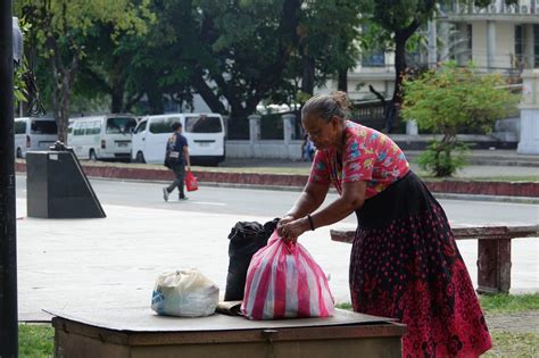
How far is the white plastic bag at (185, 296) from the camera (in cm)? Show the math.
Opposite edges: (152, 293), (219, 293)
Physical size ≈ 30.5 cm
Size in pixels = 219 − 152 = 67 px
Focal length ≈ 1300 px
Depth = focal length × physical size ÷ size in pixels = 1300 × 30.5 ÷ 67 = 591.8 cm
